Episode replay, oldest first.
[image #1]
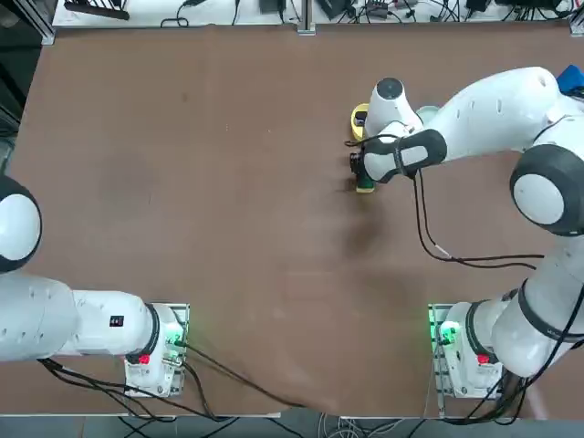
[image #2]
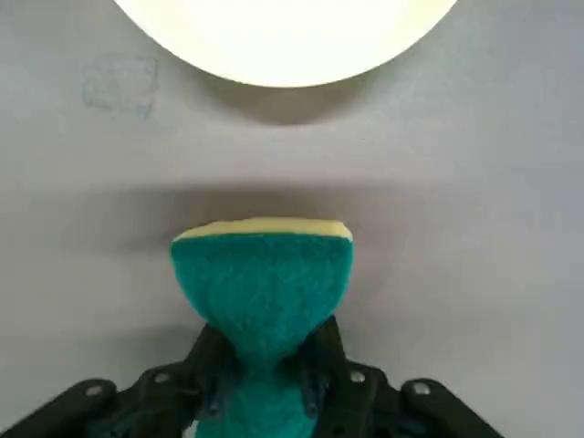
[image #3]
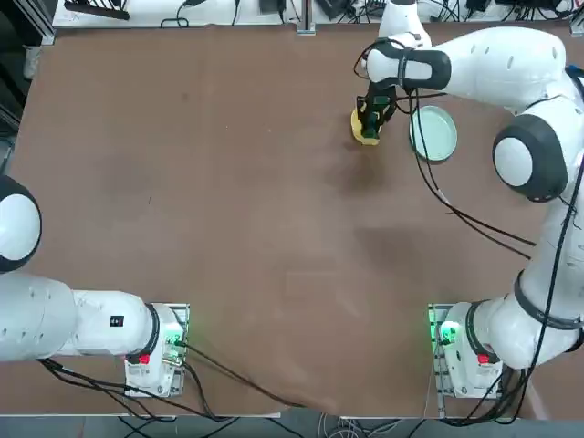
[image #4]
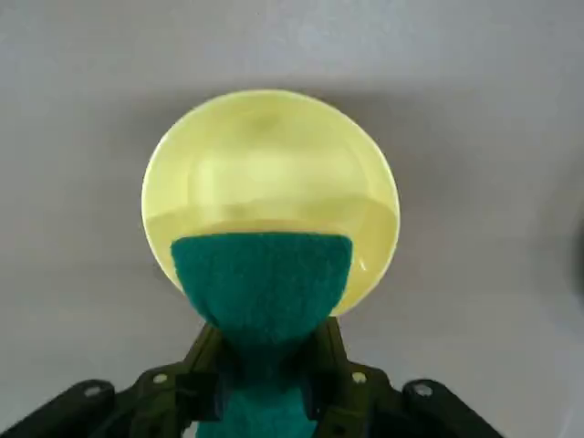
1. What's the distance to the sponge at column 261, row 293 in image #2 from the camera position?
11.9 cm
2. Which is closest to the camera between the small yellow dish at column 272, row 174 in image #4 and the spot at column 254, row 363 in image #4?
The spot at column 254, row 363 in image #4
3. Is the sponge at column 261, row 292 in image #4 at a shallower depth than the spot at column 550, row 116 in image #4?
Yes
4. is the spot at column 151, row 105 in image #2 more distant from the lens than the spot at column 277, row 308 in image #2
Yes
